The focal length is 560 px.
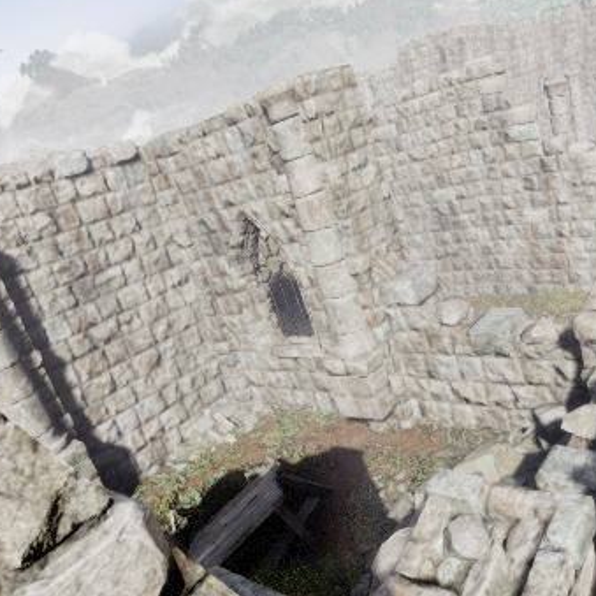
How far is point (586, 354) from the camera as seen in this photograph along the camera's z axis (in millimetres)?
7516

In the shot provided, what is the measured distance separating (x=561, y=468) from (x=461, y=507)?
6.64ft

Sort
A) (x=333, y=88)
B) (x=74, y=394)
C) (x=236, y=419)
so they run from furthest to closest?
1. (x=236, y=419)
2. (x=74, y=394)
3. (x=333, y=88)

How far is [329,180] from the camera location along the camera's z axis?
9.38 metres

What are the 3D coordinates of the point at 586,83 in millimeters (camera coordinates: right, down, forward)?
(15615, -11539, 29628)

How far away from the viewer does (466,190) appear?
15.2 metres

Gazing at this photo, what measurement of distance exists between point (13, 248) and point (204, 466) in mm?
5532

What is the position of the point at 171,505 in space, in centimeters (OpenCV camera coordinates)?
(-236, 394, 1073)

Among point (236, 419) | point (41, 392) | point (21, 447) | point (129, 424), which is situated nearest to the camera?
point (21, 447)

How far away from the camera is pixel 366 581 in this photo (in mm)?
7124

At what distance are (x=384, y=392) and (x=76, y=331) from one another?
20.1 feet

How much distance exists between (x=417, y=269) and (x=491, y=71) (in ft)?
21.8

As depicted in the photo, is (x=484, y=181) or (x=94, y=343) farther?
(x=484, y=181)

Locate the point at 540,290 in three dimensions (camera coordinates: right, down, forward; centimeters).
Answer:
(656, -18, 1470)

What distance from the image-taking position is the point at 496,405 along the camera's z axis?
924 cm

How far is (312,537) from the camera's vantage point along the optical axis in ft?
26.8

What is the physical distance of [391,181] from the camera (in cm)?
1683

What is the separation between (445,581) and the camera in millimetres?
4336

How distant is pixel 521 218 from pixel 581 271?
202cm

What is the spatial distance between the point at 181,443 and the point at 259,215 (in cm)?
553

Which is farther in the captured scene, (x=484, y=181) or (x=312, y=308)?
(x=484, y=181)

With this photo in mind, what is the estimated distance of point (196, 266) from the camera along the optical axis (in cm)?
1294

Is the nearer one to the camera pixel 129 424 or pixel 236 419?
pixel 129 424
